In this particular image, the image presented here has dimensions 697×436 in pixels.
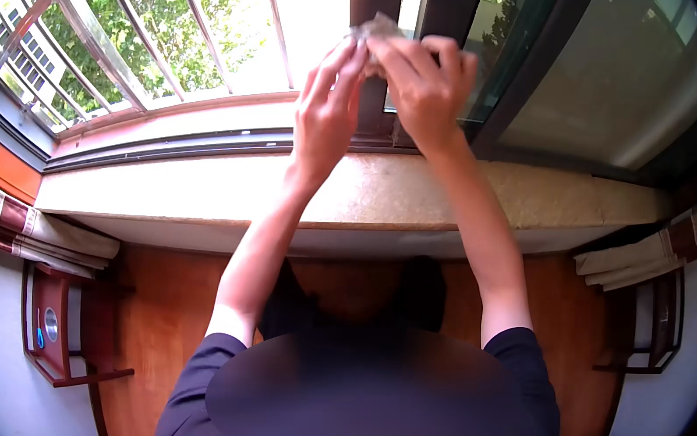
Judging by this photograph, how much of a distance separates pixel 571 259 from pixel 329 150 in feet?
3.74

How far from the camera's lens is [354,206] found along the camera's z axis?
0.43m

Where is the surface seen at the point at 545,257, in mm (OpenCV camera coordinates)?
(811, 169, 877)

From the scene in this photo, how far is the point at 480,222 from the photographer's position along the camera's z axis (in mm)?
327

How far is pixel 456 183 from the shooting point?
0.32 meters

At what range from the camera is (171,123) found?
1.645 feet

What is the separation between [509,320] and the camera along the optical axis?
286 millimetres

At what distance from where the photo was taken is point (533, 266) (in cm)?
88.1

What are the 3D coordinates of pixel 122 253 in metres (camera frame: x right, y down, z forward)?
(-0.994, 0.169, 0.867)

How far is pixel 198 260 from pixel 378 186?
36.16 inches

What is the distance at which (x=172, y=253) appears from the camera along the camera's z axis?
95.9cm

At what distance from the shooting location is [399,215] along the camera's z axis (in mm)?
421

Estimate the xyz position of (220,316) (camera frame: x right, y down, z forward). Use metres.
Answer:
(-0.178, 0.140, 0.328)

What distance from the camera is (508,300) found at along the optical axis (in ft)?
0.99

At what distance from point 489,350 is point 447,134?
0.27 meters
